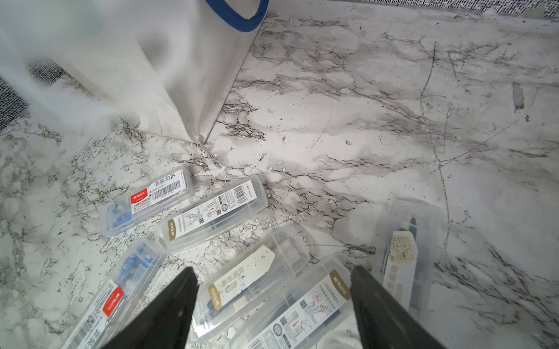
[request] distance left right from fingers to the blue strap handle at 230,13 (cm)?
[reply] left by 5
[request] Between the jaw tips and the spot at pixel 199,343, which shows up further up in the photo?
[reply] the jaw tips
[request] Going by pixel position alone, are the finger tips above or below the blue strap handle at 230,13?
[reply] below
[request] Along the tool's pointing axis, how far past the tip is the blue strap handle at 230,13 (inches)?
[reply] 9
